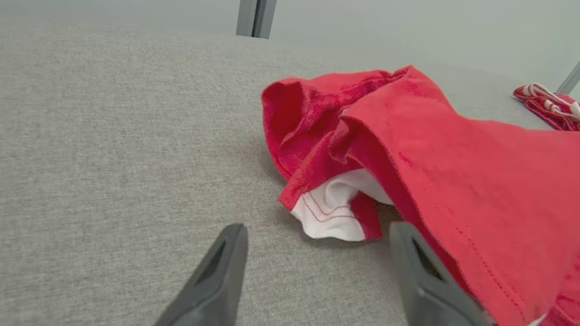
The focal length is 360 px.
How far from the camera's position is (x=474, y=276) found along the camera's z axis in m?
0.134

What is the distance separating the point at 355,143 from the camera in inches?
6.16

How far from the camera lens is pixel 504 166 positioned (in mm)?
170

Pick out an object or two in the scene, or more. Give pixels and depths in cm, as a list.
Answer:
- garment (489, 192): 15.8 cm

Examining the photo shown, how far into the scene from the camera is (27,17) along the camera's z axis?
0.305 metres

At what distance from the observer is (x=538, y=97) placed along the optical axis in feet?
1.383

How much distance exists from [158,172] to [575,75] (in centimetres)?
131.9

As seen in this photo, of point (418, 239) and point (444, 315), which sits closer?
point (444, 315)

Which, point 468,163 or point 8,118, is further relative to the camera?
point 8,118

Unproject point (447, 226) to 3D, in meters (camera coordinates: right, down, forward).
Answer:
(0.066, 0.026, 0.143)

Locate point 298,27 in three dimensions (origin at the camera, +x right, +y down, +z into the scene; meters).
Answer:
(0.019, -0.261, 0.734)

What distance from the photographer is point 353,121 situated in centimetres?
15.1

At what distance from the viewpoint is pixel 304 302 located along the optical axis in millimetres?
147

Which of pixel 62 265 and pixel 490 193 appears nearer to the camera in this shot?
pixel 62 265

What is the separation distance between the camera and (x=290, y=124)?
0.625 feet

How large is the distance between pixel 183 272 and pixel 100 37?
230 mm

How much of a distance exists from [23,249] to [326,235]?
0.393ft

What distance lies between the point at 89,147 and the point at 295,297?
126 millimetres
